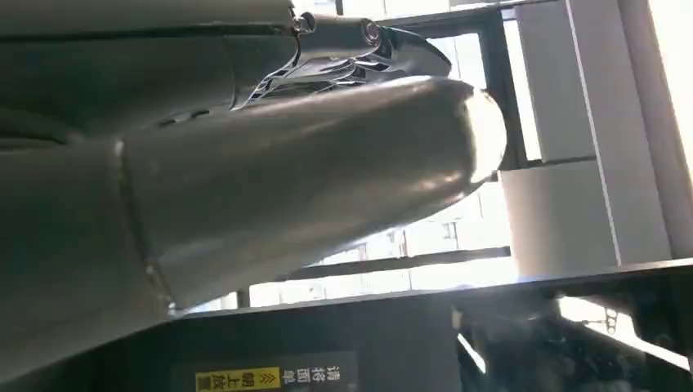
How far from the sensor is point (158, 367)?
346 mm

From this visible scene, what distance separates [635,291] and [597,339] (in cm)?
6.2

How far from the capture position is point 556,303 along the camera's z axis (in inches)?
13.77

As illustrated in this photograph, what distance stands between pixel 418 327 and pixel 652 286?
9.40 inches

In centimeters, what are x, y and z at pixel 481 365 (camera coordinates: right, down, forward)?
(12.6, 16.4, 33.9)

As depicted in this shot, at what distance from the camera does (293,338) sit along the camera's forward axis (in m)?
0.35

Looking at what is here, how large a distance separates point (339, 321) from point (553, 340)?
8.38 inches

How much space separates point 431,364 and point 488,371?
55mm

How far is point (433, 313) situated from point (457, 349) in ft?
0.14

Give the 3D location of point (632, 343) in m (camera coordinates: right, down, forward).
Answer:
(0.274, 0.143, 0.339)

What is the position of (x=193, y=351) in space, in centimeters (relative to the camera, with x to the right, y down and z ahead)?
(-16.0, 15.4, 34.7)

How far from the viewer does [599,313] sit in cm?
34.6

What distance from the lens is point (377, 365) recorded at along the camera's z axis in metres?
0.34

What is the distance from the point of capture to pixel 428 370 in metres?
0.34

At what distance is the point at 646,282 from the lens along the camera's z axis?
13.70 inches

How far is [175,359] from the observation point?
34.7 centimetres

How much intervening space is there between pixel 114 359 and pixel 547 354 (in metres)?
0.43

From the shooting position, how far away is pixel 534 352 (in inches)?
13.41
